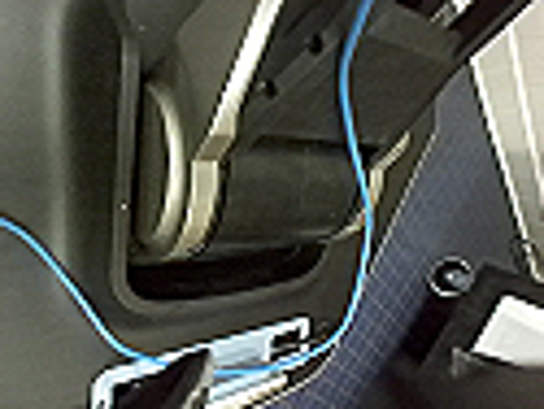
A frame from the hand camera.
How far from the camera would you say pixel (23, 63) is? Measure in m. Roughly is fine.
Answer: The camera is 0.23 m from pixel (23, 63).
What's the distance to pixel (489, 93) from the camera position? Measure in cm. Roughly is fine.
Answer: About 117 cm from the camera.
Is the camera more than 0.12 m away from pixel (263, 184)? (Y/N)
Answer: Y.
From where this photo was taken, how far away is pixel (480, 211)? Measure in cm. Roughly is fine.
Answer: Around 136 cm.
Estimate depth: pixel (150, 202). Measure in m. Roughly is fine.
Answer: Pixel (150, 202) sits about 0.23 m away.
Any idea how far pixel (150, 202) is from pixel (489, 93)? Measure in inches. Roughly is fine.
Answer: roughly 48 in
